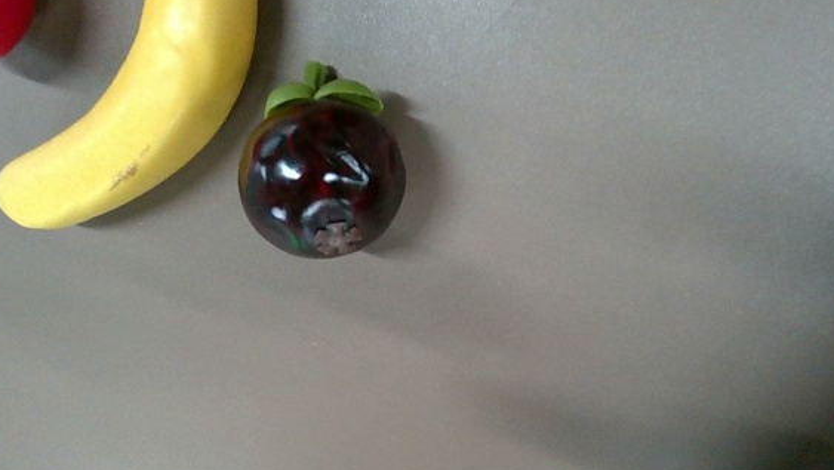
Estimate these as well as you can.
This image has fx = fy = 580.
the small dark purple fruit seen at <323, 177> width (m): 0.057
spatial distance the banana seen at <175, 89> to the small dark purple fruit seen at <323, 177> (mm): 75
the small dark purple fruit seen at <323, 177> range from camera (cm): 19.4
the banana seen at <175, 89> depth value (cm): 21.5
